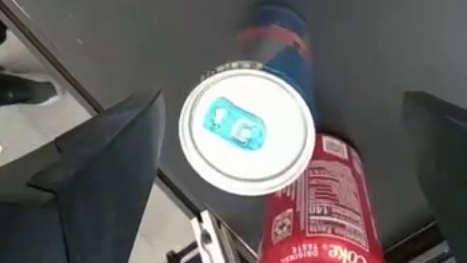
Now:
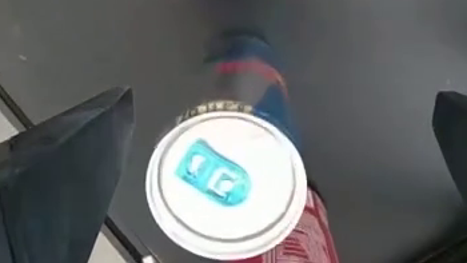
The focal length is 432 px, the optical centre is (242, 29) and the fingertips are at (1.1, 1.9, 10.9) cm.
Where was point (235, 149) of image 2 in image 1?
[252, 102]
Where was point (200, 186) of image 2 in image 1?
[224, 134]
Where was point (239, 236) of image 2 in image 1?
[261, 177]
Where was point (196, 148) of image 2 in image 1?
[219, 103]
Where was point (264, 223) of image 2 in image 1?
[282, 165]
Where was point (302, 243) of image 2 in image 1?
[334, 189]
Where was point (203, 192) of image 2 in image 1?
[227, 140]
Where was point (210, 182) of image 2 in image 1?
[232, 130]
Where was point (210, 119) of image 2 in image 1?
[228, 77]
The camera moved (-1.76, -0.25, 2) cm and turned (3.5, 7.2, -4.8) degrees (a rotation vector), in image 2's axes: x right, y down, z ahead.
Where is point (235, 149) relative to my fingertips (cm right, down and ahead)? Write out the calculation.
Same point in image 1: (252, 102)
Lens distortion: small
With the camera's turn undone = (252, 102) rotated by (-3.5, -7.2, 4.8) degrees = (190, 128)
Shift in x = 190 - 235 = -45 px
Pixels from centre = 190 - 242 = -52 px
Depth = (focal length · move right - pixels from centre · move ahead) / shift = (432 · (-1.76) - (-52) · 2) / (-45) = (-760.32 - (-104)) / (-45) = -656.32 / (-45) = 14.6 cm
Right of the camera = (x - centre x) · depth / focal length = (235 - 242) · 14.6 / 432 = -0.2 cm
Down from the camera = (y - centre y) · depth / focal length = (149 - 29) · 14.6 / 432 = 4.1 cm
From the fingertips = (right, down, depth) - fingertips = (-0.2, 4.1, 14.6) - (1.1, 1.9, 10.9) = (-1.3, 2.2, 3.7) cm
Between the fingers? no
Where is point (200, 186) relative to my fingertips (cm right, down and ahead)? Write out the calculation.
Same point in image 1: (224, 134)
Lens distortion: small
With the camera's turn undone = (224, 134) rotated by (-3.5, -7.2, 4.8) degrees = (158, 160)
Shift in x = 158 - 200 = -42 px
Pixels from centre = 158 - 242 = -84 px
Depth = (focal length · move right - pixels from centre · move ahead) / shift = (432 · (-1.76) - (-84) · 2) / (-42) = (-760.32 - (-168)) / (-42) = -592.32 / (-42) = 14.1 cm
Right of the camera = (x - centre x) · depth / focal length = (200 - 242) · 14.1 / 432 = -1.4 cm
Down from the camera = (y - centre y) · depth / focal length = (186 - 29) · 14.1 / 432 = 5.1 cm
From the fingertips = (right, down, depth) - fingertips = (-1.4, 5.1, 14.1) - (1.1, 1.9, 10.9) = (-2.5, 3.2, 3.2) cm
Between the fingers? no
